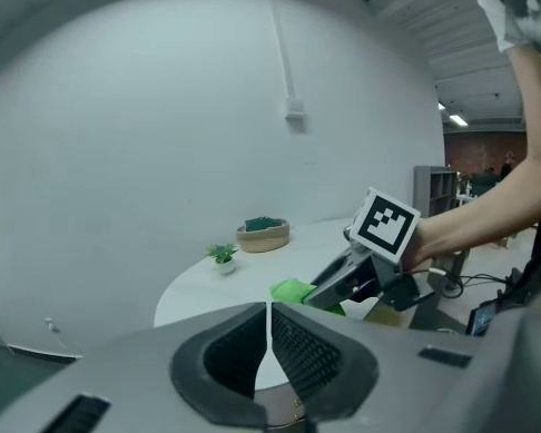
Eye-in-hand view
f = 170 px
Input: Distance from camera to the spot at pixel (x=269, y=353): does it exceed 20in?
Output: no
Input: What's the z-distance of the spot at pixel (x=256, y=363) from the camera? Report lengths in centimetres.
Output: 8.3cm
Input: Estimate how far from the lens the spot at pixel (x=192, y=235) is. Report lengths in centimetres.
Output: 69.8cm
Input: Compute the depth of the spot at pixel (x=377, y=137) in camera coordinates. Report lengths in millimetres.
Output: 938mm
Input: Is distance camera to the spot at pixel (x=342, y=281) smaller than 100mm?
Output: no
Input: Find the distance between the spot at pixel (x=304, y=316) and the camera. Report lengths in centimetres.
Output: 8.3cm
